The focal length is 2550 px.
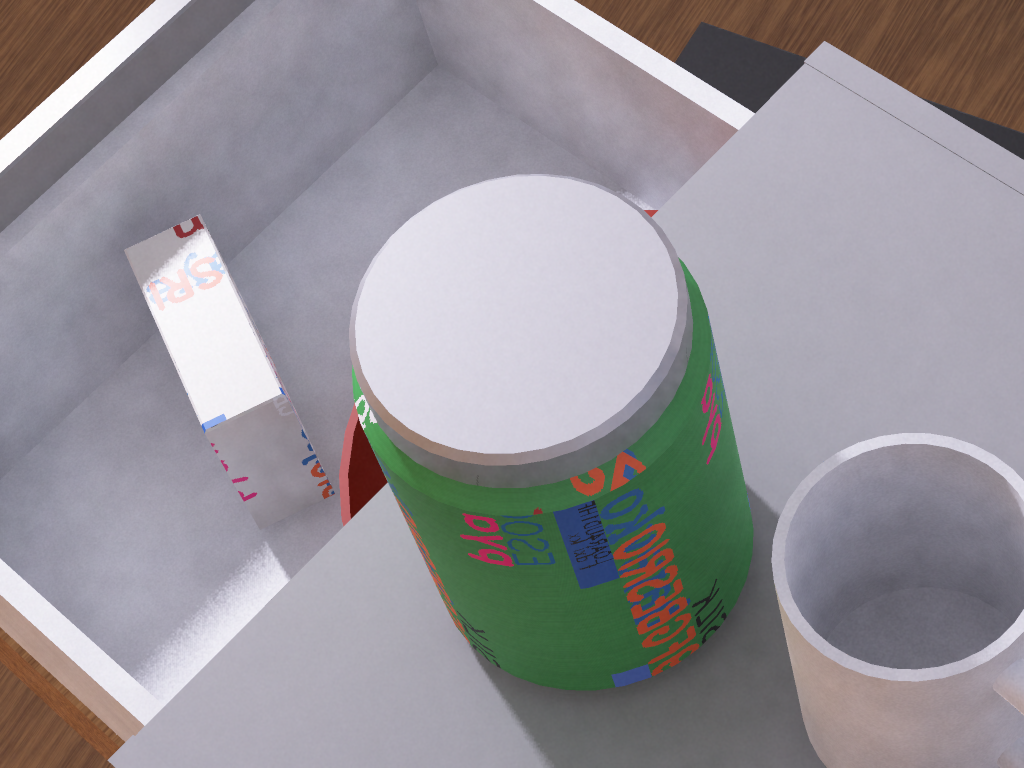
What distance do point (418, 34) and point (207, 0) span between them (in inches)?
4.33

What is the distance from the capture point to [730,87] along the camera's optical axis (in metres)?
1.271

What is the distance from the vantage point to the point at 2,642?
3.048 ft

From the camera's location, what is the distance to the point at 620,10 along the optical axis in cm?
237.1

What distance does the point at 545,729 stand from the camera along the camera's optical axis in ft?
2.244

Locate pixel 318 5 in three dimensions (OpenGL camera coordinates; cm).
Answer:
(-6.8, 13.3, -89.4)

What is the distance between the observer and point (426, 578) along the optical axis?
71.4cm

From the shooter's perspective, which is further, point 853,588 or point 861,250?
point 861,250

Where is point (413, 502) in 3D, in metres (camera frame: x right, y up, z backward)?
(-0.024, -0.029, -0.617)

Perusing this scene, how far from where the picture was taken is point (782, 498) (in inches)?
27.82

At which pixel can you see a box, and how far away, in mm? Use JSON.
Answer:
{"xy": [228, 372], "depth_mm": 829}

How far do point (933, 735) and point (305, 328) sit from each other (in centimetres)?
36.8

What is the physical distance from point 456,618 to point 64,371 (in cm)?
26.8

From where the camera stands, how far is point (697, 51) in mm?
1286

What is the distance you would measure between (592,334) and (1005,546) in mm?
124

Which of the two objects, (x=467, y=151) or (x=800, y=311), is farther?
(x=467, y=151)

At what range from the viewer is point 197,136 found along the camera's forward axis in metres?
0.884

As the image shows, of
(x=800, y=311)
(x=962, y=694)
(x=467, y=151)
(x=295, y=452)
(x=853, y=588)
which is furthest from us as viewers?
(x=467, y=151)
